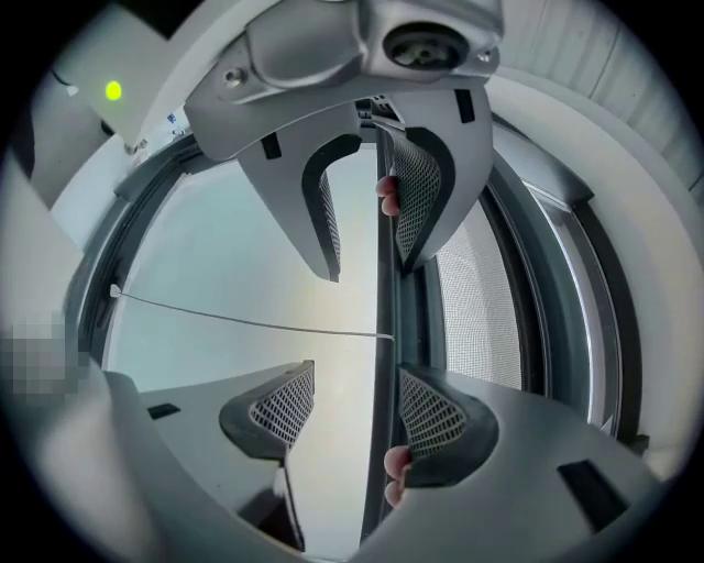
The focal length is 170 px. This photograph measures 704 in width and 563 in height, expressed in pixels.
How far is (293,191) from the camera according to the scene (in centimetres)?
6.3

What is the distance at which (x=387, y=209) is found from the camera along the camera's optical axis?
11.9 centimetres

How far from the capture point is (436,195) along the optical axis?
2.95 inches

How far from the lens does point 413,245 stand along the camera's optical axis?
0.342 ft

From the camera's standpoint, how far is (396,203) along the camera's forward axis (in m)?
0.12

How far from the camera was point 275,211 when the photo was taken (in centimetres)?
7.1

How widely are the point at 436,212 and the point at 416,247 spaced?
1.08 inches

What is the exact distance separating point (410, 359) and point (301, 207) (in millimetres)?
114

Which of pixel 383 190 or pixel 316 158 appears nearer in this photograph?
pixel 316 158

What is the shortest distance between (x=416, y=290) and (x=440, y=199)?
6.8 cm

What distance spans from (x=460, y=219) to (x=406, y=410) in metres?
0.12

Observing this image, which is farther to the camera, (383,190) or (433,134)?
(383,190)

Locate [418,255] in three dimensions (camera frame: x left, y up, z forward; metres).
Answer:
(-0.045, 0.019, 0.114)

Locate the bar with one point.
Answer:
(385, 320)

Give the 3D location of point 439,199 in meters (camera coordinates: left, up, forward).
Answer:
(-0.043, 0.043, 0.076)

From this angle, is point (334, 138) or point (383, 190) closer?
point (334, 138)

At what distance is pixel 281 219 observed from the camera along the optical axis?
75 millimetres

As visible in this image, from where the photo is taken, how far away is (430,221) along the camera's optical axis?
88 mm
